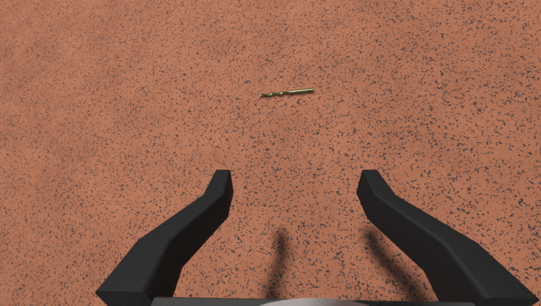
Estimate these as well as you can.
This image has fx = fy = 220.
lateral offset of the surface at column 114, row 93 from the gripper fingers? Answer: 0.222 m to the left.
how far is the hand from the drill bit at column 289, row 92 at the finger tips Answer: 0.141 m.
Say the depth of the surface at column 114, row 93. Answer: 0.291 m.
Is the surface at column 119, row 126 right of the gripper or left of it? Answer: Left.
What's the straight-line gap from fingertip to the surface at column 370, row 224? Answer: 0.115 m.
In gripper-forward terms, how far away is the surface at column 119, row 126 from the tips? Answer: 0.148 m.
